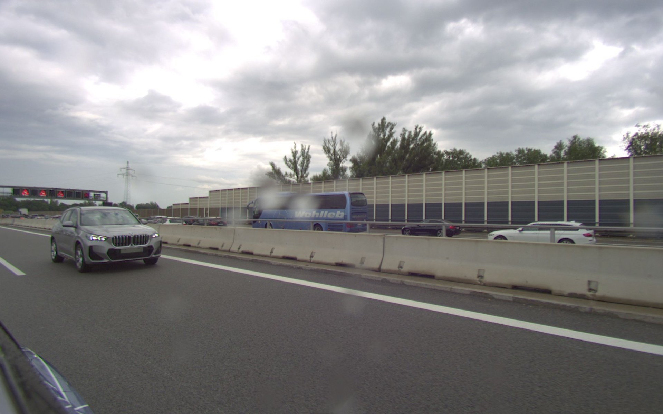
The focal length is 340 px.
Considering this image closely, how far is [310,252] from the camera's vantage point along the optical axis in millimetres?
9360

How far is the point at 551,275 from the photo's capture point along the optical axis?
5.68 m

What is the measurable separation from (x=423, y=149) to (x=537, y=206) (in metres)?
33.4

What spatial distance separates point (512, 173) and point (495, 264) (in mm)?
27357

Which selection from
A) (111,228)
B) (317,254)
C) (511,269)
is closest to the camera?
(511,269)

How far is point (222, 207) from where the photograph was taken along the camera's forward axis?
59880mm

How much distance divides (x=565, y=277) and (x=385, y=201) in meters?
32.9

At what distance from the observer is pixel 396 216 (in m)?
37.4

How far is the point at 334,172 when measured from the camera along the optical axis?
63155 millimetres

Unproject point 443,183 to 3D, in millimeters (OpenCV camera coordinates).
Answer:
(11577, -2205, 34025)

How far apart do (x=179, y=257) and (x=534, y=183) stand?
28616 mm

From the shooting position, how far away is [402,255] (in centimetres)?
754

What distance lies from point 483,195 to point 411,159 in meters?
32.3

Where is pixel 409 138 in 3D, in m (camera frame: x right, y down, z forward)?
(15.80, -12.42, 65.59)

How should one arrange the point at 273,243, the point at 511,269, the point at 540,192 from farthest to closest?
the point at 540,192 → the point at 273,243 → the point at 511,269

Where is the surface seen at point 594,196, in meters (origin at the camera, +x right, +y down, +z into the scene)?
(20.47, -0.69, 26.26)

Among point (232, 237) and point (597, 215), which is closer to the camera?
point (232, 237)

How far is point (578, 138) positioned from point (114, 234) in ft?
276

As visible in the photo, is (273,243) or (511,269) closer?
(511,269)

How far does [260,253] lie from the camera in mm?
10522

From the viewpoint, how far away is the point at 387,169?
188ft

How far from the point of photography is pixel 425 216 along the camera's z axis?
35153mm

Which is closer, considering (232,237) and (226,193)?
(232,237)
